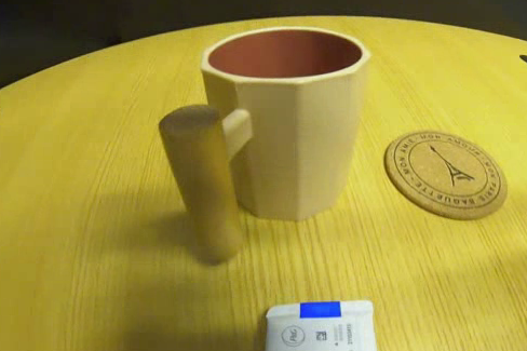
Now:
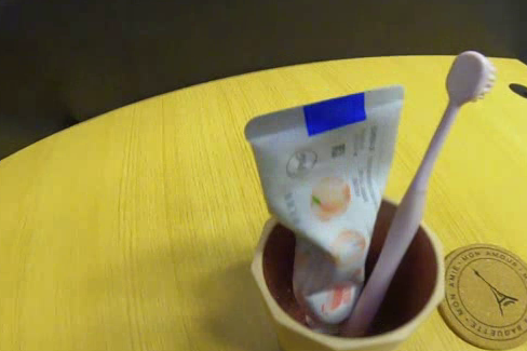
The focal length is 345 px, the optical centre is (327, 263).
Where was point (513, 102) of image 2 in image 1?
[520, 66]
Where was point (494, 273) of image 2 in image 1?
[452, 153]
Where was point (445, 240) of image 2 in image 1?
[406, 122]
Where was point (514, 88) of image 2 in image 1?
[525, 58]
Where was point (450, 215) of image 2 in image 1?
[418, 109]
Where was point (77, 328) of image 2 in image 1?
[63, 165]
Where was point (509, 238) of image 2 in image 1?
[477, 139]
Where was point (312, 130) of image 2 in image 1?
moved
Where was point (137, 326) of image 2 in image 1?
[111, 161]
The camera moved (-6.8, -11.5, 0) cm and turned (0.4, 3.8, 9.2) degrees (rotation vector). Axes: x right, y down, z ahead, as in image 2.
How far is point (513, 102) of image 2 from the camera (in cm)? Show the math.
Same point in image 1: (520, 66)
Lens distortion: too large to triangulate
Depth ≈ 40.9 cm
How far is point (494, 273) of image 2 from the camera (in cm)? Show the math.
Same point in image 1: (452, 153)
Lens distortion: too large to triangulate
Depth ≈ 25.3 cm
